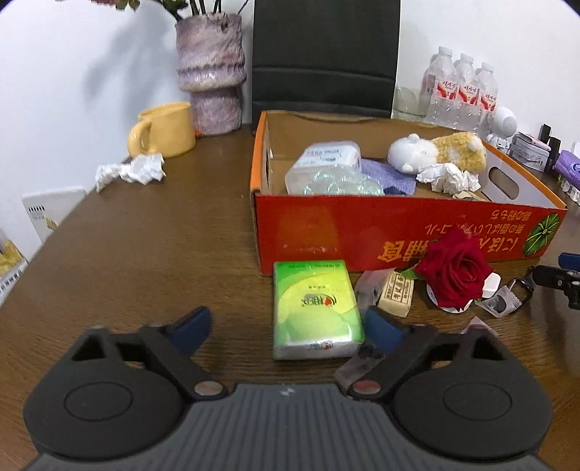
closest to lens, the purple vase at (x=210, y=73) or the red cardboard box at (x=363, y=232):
red cardboard box
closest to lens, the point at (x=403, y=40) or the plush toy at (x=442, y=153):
plush toy at (x=442, y=153)
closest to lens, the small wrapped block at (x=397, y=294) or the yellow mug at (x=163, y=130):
small wrapped block
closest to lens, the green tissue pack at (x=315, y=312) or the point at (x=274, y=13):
green tissue pack at (x=315, y=312)
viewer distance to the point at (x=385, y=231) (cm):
17.4
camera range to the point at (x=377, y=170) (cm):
33.4
